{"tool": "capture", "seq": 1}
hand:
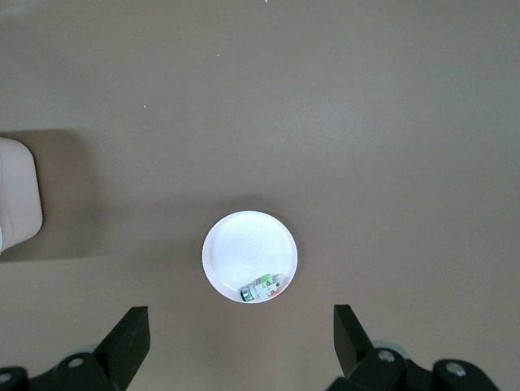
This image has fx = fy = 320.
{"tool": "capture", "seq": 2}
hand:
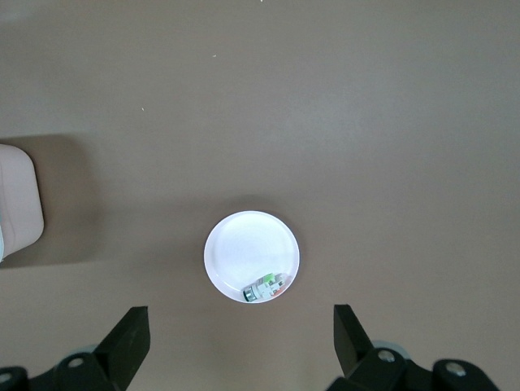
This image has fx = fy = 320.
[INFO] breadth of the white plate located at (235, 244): 18.6 cm
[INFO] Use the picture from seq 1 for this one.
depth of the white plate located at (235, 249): 62.1 cm
